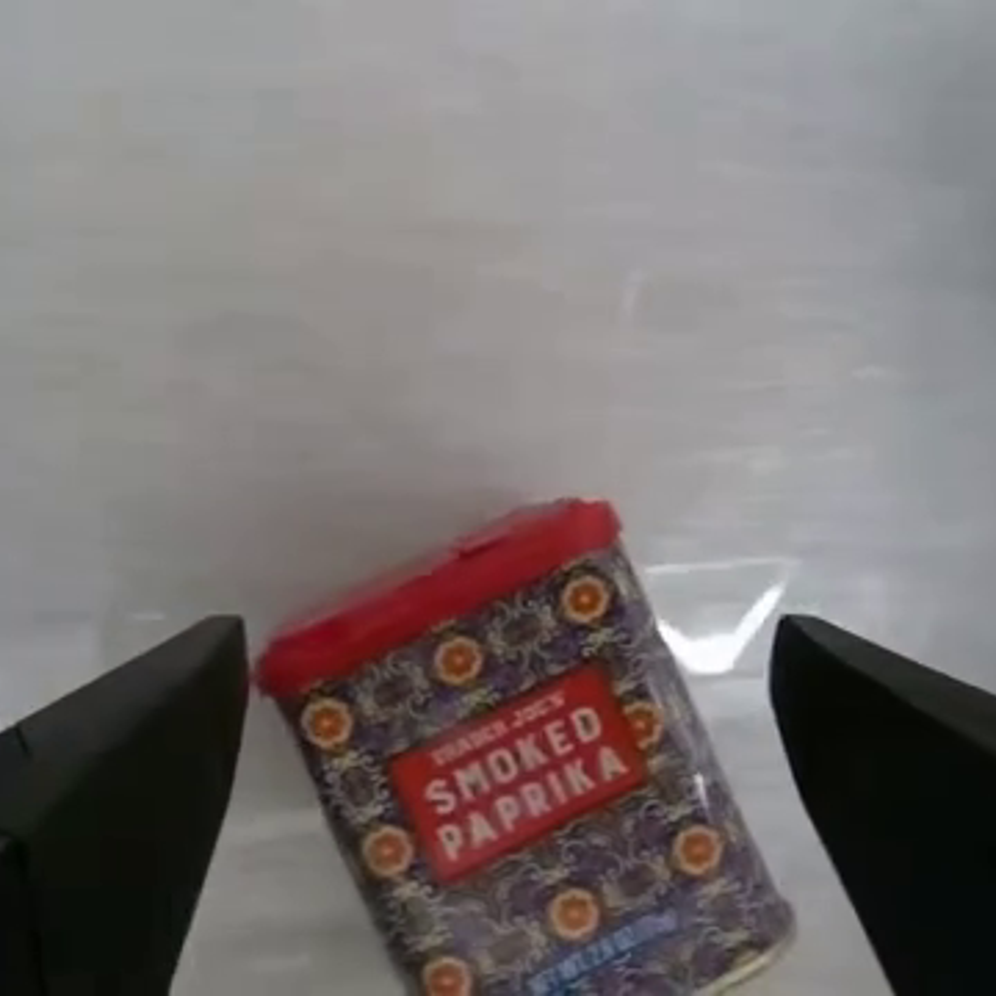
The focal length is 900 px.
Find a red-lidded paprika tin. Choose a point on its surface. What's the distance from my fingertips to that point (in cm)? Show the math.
Where the fingertips would meet: pixel (520, 662), depth ≈ 11.0 cm
Red-lidded paprika tin: pixel (477, 690), depth ≈ 13.7 cm
Forward = object depth − fingertip depth = 13.7 − 11.0 = 2.7 cm
Right of the fingertips ≈ -0.4 cm
Down from the fingertips ≈ 0.9 cm
Total distance = √(forward² + right² + down²) = √(2.7² + (-0.4)² + 0.9²) = 2.9 cm
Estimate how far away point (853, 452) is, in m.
0.20
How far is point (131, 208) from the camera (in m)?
0.18
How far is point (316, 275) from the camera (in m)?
0.19
